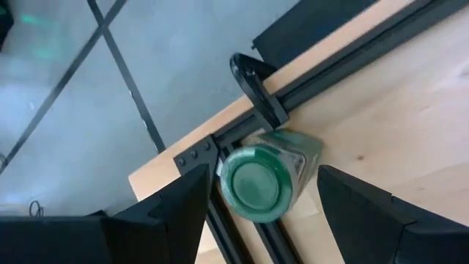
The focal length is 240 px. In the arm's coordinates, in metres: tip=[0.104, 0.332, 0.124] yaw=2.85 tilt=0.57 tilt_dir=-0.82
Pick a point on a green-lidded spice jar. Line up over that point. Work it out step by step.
Green-lidded spice jar: at (269, 168)
Where the gripper would land: (277, 165)
Gap right in the image ≈ -0.004 m
Gap up in the image ≈ -0.001 m
Image right, in the arm's axes = (cos(yaw), sin(yaw)) = (cos(2.85), sin(2.85)) = (-0.958, 0.287)
Image up, in the arm's axes = (-sin(yaw), cos(yaw)) = (-0.287, -0.958)
Move = gap right × image right + gap up × image up = -0.004 × (-0.958, 0.287) + (-0.001) × (-0.287, -0.958) = (0.004, 0.000) m
Target = tip + move = (0.104, 0.332) + (0.004, 0.000) = (0.108, 0.332) m
Length of the move = √(0.004² + 0.000²) = 0.004 m
Lined up to begin with (within 0.02 m)? 0.004 < 0.02, so yes
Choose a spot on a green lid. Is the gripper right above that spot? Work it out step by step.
Green lid: at (256, 180)
Where the gripper would land: (277, 165)
Gap right in the image ≈ -0.011 m
Gap up in the image ≈ -0.009 m
Image right, in the arm's axes = (cos(yaw), sin(yaw)) = (cos(2.85), sin(2.85)) = (-0.958, 0.287)
Image up, in the arm's axes = (-sin(yaw), cos(yaw)) = (-0.287, -0.958)
Move = gap right × image right + gap up × image up = -0.011 × (-0.958, 0.287) + (-0.009) × (-0.287, -0.958) = (0.013, 0.005) m
Target = tip + move = (0.104, 0.332) + (0.013, 0.005) = (0.117, 0.337) m
Length of the move = √(0.013² + 0.005²) = 0.014 m
Lined up (within 0.02 m)? 0.014 < 0.02, so yes
